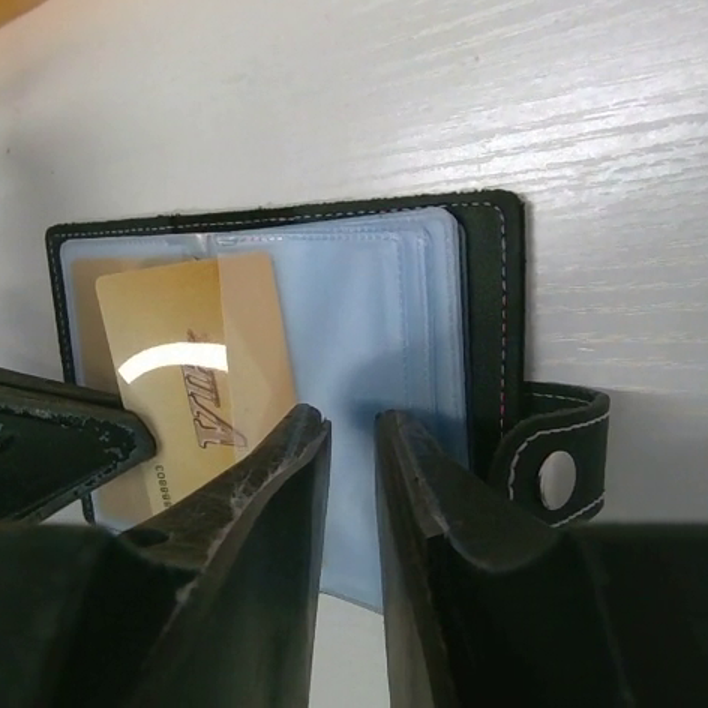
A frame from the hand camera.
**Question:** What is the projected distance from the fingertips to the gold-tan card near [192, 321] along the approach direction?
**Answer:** 37 mm

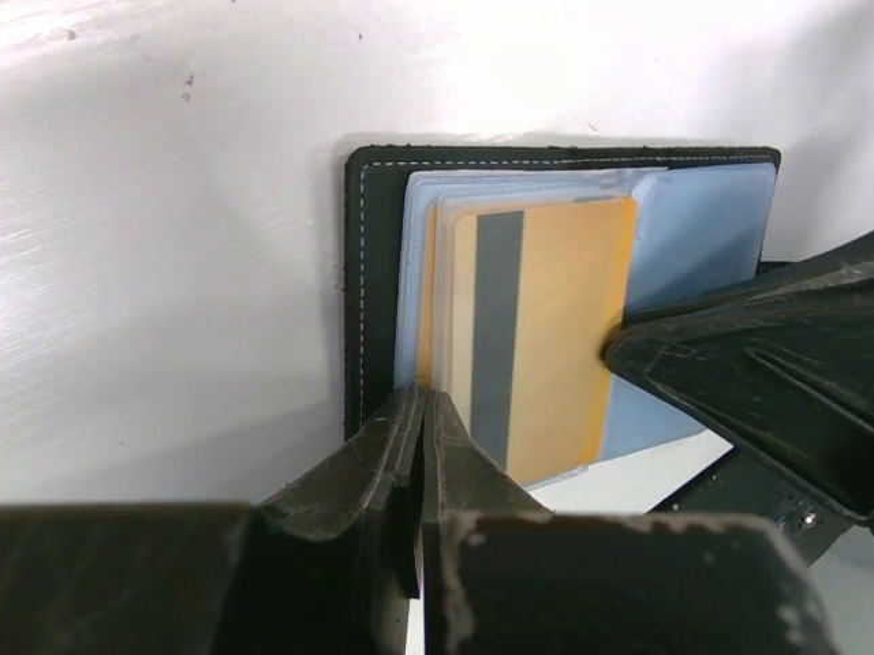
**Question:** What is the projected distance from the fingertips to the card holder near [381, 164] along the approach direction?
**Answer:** 26 mm

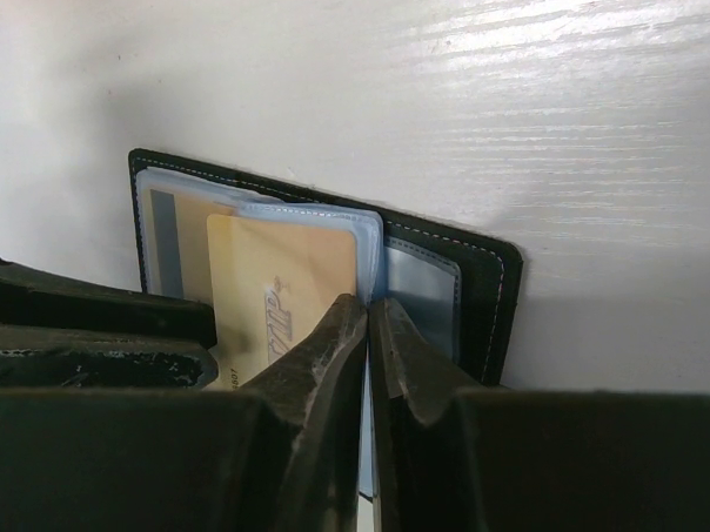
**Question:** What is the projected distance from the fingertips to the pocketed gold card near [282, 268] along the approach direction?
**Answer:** 19 mm

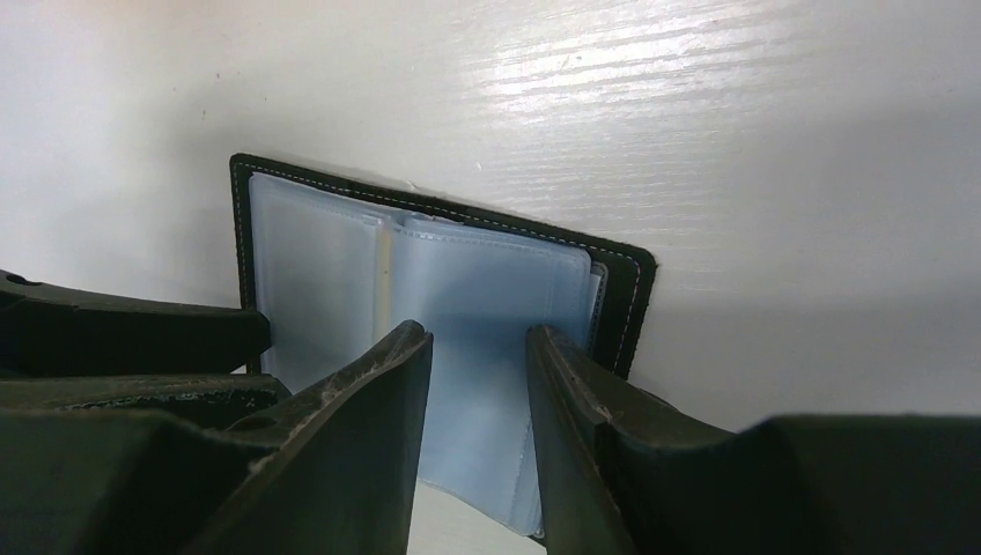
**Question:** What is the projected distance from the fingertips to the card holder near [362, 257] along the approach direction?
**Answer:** 32 mm

